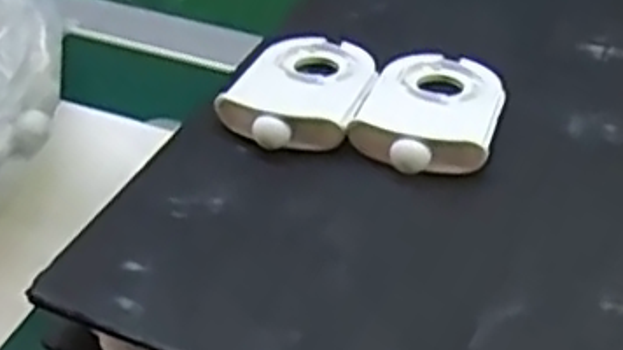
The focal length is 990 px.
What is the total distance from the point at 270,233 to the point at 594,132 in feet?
0.509

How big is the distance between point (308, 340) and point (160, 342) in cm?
5.3

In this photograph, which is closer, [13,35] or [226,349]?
[226,349]

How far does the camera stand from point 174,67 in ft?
2.199

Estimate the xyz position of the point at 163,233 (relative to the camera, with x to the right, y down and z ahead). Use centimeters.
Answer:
(-5.9, 2.3, 38.9)

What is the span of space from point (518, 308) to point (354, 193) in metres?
0.087

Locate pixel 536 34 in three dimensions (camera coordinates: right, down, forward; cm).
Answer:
(11.2, -7.0, 50.2)

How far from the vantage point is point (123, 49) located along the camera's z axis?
0.639m

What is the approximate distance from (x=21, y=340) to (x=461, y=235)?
0.192 metres

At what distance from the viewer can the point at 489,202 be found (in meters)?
0.404

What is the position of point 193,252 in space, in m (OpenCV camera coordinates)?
(-0.046, 0.030, 0.382)

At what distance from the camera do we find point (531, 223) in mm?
394

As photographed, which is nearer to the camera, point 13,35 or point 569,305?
point 569,305

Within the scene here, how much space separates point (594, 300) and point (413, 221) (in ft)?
0.246

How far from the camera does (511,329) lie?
34.9 centimetres

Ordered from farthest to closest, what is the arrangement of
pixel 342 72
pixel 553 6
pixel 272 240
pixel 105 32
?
pixel 105 32
pixel 553 6
pixel 342 72
pixel 272 240

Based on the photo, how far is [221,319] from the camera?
0.355 m

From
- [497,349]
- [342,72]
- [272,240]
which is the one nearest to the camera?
[497,349]

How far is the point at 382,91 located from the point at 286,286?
4.70 inches

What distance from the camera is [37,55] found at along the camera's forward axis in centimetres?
41.5

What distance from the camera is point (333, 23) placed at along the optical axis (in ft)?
1.670

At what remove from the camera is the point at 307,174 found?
1.386 feet

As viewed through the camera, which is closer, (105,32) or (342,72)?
(342,72)
